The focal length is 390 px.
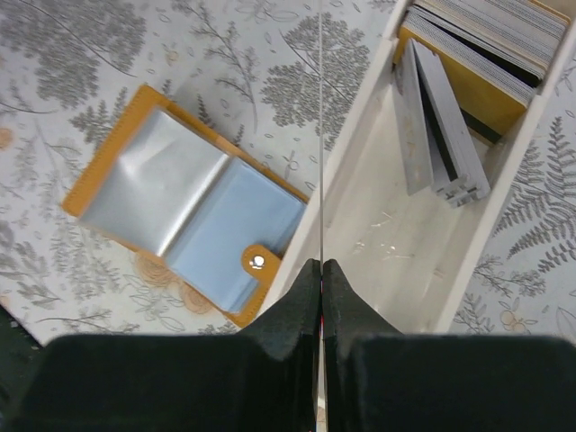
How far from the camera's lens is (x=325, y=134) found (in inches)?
11.13

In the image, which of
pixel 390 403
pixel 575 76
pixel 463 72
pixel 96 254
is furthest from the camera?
pixel 96 254

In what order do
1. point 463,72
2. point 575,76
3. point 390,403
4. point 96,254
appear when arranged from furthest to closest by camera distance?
point 96,254 > point 575,76 > point 463,72 > point 390,403

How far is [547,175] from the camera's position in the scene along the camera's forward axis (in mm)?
247

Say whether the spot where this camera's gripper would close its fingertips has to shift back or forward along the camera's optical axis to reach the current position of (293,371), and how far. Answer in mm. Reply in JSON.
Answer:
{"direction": "back", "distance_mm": 105}

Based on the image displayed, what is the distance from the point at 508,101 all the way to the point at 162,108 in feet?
0.696

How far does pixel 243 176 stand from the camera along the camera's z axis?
0.276 metres

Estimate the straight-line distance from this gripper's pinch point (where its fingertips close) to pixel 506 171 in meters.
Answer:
0.121

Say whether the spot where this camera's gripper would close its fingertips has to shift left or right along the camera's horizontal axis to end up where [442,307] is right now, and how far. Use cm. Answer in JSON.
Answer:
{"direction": "right", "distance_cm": 7.1}

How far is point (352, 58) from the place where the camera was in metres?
0.282

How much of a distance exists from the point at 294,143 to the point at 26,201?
0.225 metres

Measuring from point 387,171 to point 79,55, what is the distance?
0.872 ft

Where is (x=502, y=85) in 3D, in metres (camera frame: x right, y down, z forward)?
(0.117, -0.072, 0.202)

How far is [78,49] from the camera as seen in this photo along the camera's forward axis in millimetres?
332

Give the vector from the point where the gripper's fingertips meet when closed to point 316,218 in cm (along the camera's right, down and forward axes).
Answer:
(0.3, -1.9, 7.1)

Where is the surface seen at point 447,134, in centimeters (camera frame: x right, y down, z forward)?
(8.8, -4.5, 20.8)

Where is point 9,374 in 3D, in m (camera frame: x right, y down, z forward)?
(-0.219, 0.126, 0.325)

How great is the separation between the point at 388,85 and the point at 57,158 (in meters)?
0.267

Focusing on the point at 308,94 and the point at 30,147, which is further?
the point at 30,147

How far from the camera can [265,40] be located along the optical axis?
29.8 cm

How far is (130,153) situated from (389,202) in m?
0.177

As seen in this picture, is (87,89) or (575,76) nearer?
(575,76)

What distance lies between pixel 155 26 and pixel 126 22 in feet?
0.084

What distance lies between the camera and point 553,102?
0.818ft

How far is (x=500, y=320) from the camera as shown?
0.248 metres

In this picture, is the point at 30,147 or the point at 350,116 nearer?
the point at 350,116

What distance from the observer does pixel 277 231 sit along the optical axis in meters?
0.277
